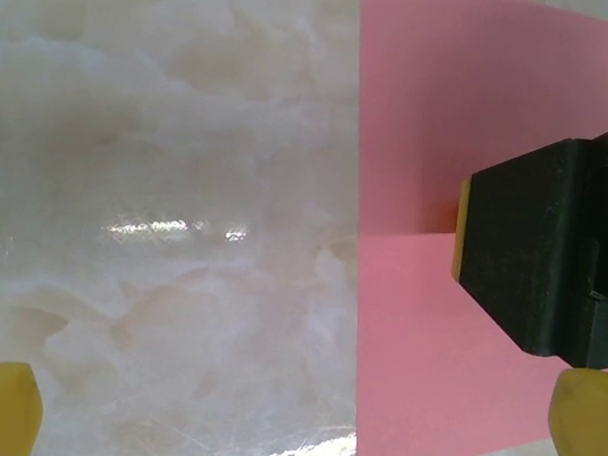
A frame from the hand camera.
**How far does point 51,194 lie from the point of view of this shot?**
13.8 cm

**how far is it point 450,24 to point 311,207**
9.5 cm

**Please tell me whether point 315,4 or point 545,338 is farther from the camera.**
Point 315,4

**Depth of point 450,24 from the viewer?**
19.9 cm

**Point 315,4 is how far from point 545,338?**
12.5 cm

